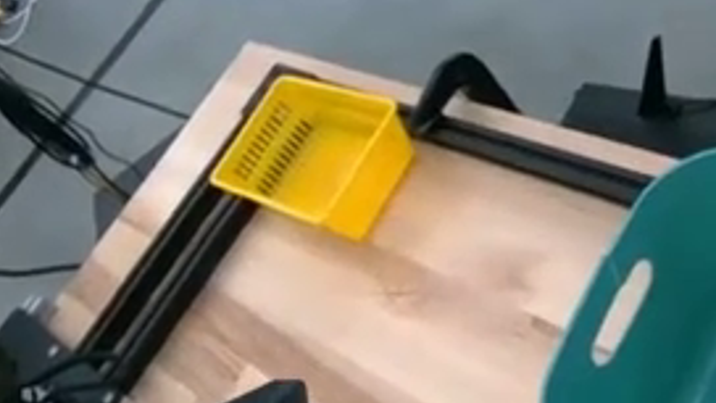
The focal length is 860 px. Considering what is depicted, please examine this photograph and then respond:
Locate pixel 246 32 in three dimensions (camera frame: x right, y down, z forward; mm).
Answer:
(-320, -505, 2766)

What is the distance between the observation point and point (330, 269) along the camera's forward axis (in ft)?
2.32

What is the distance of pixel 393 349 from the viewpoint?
0.62m

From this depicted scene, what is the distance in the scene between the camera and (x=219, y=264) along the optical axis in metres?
0.79

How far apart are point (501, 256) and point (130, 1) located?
2915 mm

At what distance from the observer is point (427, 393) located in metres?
0.58

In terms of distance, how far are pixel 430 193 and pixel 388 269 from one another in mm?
71

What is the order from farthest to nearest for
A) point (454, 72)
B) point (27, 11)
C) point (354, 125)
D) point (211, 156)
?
point (27, 11), point (211, 156), point (354, 125), point (454, 72)

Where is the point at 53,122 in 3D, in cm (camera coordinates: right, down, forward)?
(-48.3, -12.4, 154.0)

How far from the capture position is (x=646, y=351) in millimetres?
440

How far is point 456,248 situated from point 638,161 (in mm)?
150

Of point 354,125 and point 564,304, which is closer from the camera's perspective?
point 564,304

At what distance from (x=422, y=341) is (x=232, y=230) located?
253 mm

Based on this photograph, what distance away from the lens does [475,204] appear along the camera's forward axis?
0.65 meters

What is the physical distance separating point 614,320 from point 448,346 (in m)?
0.13

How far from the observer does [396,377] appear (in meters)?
0.61

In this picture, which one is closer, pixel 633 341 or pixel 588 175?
pixel 633 341

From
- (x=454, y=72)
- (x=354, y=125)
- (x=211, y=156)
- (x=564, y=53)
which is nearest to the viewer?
(x=454, y=72)

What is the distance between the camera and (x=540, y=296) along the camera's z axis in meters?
0.57

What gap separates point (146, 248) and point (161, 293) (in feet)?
0.29

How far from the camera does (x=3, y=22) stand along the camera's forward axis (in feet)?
12.40

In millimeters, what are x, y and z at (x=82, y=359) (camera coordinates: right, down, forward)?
(-223, 133, 763)

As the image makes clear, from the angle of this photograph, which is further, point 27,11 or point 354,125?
point 27,11
